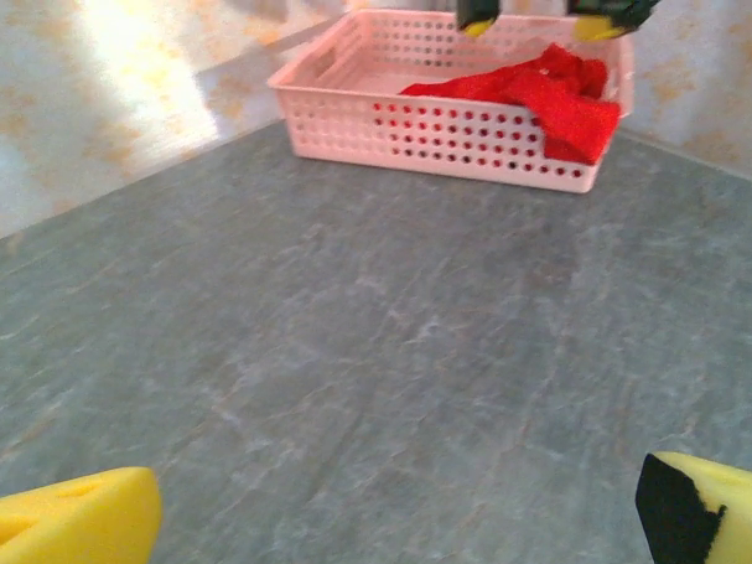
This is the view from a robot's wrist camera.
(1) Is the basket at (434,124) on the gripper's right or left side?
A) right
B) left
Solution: A
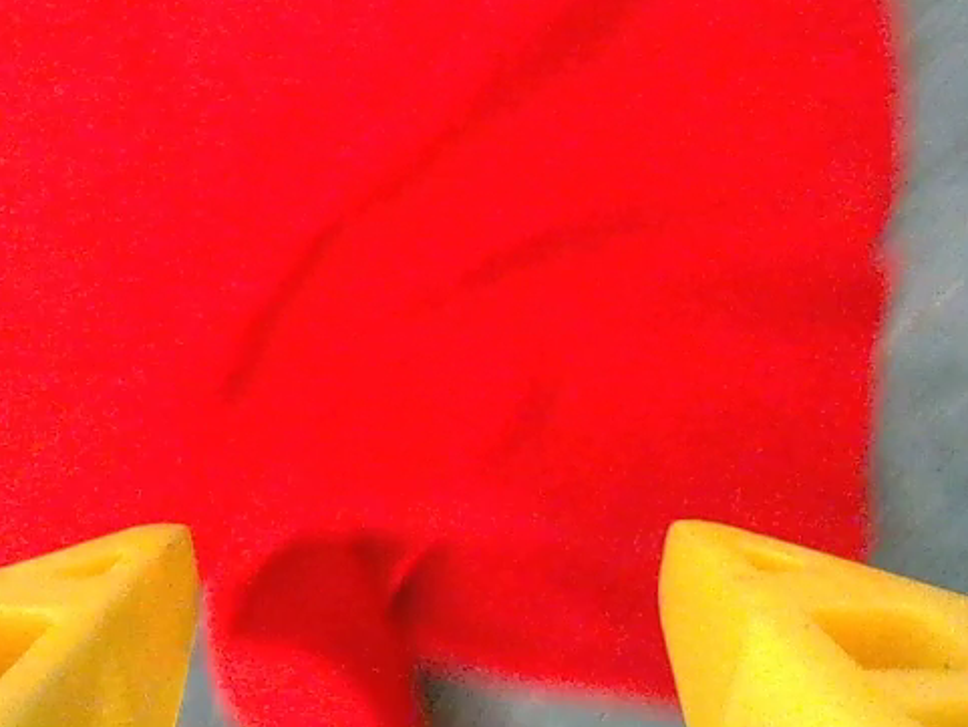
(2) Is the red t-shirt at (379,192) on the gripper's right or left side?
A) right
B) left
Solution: B
